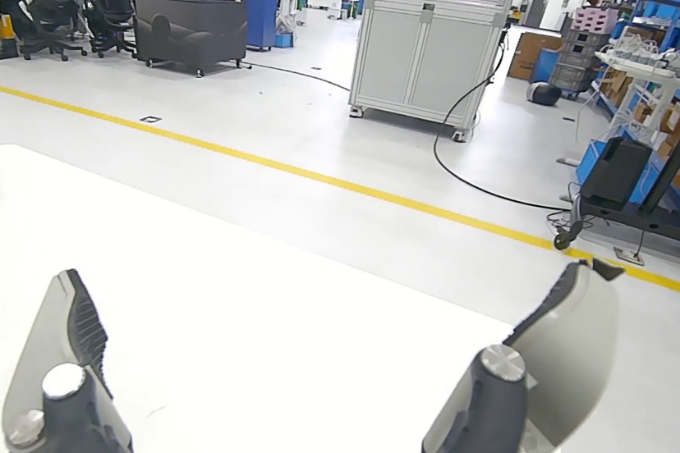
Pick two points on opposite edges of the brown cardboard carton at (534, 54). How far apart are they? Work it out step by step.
Real span ≈ 58.8 cm
Edge pixels: (527, 79), (542, 33)
Span in pixels = √((542 − 527)² + (79 − 33)²) = 48 px
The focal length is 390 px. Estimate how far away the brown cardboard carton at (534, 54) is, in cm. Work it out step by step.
Distance from the camera = focal length × real span / span in pixels = 390 × 58.8 / 48 = 477.8 cm
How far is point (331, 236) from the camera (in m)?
1.73
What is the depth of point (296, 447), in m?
0.34
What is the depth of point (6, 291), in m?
0.46
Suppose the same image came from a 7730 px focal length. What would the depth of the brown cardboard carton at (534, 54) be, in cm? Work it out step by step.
Distance from the camera = focal length × real span / span in pixels = 7730 × 58.8 / 48 = 9469.2 cm
